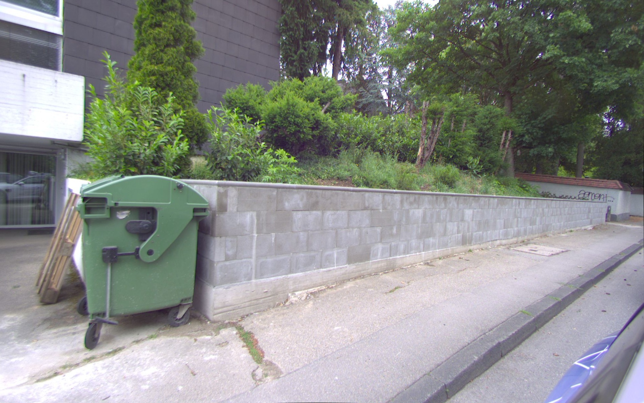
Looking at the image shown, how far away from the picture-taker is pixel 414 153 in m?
11.8

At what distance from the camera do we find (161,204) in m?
2.97

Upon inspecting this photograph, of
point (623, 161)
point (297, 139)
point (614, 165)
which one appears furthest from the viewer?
point (614, 165)

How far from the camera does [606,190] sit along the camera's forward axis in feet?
62.9

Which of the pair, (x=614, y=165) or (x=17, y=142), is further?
(x=614, y=165)

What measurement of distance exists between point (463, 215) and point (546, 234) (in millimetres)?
5462

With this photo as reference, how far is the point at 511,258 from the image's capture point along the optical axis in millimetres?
6679

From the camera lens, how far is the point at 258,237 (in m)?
3.74

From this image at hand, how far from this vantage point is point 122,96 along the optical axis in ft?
14.5

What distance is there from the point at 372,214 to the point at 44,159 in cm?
917

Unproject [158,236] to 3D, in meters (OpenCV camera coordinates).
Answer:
(-1.41, 0.34, 2.96)

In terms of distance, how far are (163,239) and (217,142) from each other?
8.37 feet

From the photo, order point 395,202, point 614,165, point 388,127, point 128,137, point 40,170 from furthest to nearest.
1. point 614,165
2. point 388,127
3. point 40,170
4. point 395,202
5. point 128,137

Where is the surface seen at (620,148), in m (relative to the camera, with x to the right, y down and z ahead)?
(18.52, -2.88, 20.36)

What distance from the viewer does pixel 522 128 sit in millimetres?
14634

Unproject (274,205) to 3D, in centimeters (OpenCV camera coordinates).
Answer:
(-50, 9, 388)

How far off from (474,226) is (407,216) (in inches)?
101

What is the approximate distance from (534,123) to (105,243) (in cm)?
1964

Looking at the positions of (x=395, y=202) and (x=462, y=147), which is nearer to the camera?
(x=395, y=202)

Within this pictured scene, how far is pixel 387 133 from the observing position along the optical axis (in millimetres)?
11061

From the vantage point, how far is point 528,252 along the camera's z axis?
7.39 metres

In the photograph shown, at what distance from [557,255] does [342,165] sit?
506 centimetres

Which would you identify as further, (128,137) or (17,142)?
(17,142)
